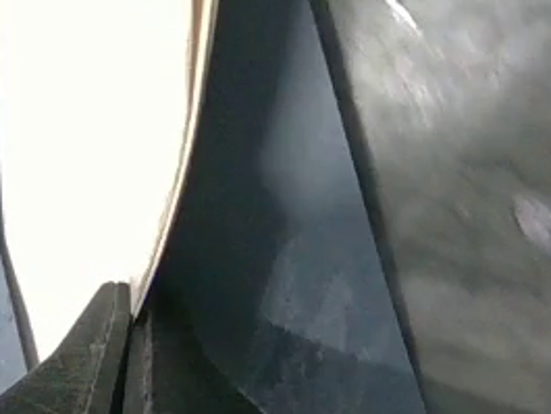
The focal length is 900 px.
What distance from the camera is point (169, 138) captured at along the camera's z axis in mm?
133

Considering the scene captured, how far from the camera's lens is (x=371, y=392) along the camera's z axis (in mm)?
130

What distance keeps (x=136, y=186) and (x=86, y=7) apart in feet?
0.10

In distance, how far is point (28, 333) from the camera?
0.614ft

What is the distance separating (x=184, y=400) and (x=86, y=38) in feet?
0.22

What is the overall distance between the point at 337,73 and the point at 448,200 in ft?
0.07

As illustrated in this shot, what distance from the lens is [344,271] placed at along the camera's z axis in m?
0.12

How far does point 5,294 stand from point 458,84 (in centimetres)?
11.9

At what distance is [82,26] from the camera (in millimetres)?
137

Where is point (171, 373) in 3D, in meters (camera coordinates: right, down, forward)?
(-0.012, 0.019, 0.101)

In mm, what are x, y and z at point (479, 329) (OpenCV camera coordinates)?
(25, 15, 115)

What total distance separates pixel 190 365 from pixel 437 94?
0.138ft

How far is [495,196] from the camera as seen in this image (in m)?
0.11

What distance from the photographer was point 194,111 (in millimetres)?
125

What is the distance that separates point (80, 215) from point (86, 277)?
0.043 feet

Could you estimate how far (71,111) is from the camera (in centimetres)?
14.7

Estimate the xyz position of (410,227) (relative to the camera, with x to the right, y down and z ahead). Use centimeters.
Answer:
(1.6, 0.3, 11.5)

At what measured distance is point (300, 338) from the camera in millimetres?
135
